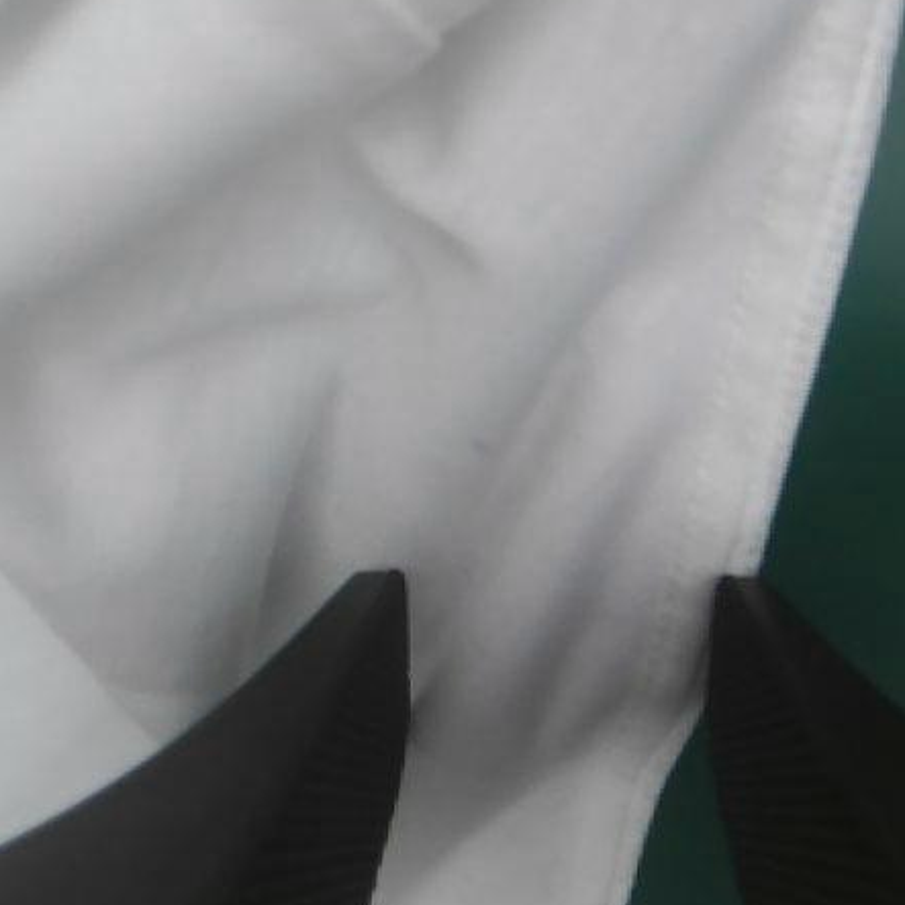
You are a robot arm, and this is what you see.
Measure how far the white T-shirt at x=325, y=260 sits above or below the gripper's centerline in the wrist view. Use cm. Leave out the unit. Count down as positive. Answer: -4.4
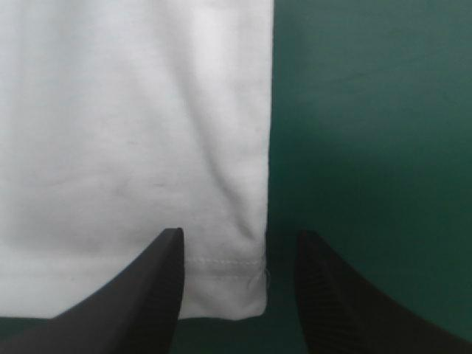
Measure how far the white T-shirt at x=135, y=102 sits above or below the gripper's centerline in the wrist view. Use cm. Leave out the unit. Positive means down. Answer: -4.9
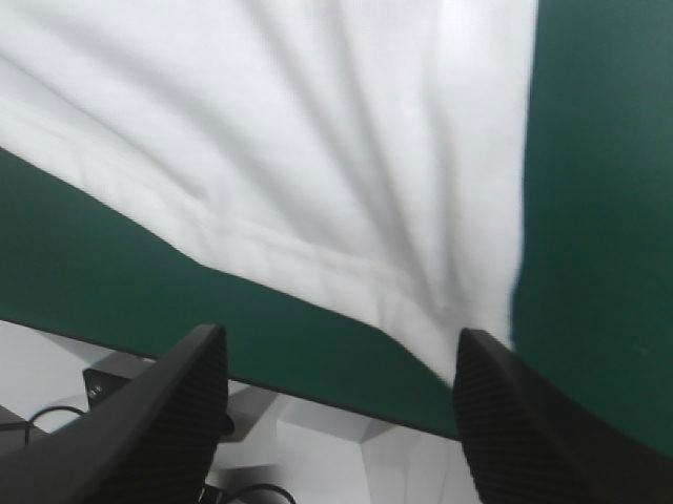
Measure how far the white T-shirt at x=323, y=149 sits above or below the gripper's centerline in the wrist view. Use cm. Leave out the unit. Positive means down. Answer: -3.8
